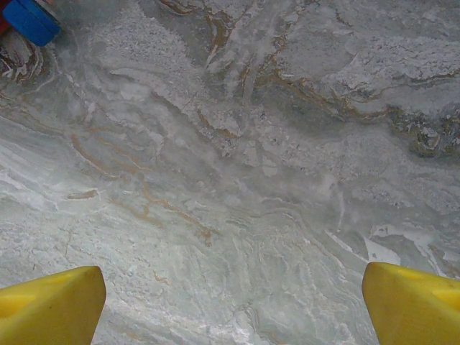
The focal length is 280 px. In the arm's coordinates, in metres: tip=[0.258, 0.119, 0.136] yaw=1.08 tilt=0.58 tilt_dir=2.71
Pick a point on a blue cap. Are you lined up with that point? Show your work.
Blue cap: pixel (30, 20)
Where the gripper would land: (239, 241)
Offset right in the image ≈ -0.144 m
Offset up in the image ≈ 0.159 m
Image right, in the arm's axes = (cos(yaw), sin(yaw)) = (cos(1.08), sin(1.08)) = (0.471, 0.882)
Image up, in the arm's axes = (-sin(yaw), cos(yaw)) = (-0.882, 0.471)
Move = offset right × image right + offset up × image up = -0.144 × (0.471, 0.882) + 0.159 × (-0.882, 0.471) = (-0.208, -0.052) m
Goal = tip + move = (0.258, 0.119) + (-0.208, -0.052) = (0.050, 0.067) m
Distance to move = √((-0.208)² + (-0.052)²) = 0.214 m
Lined up (within 0.02 m)? 0.214 ≥ 0.02, so no
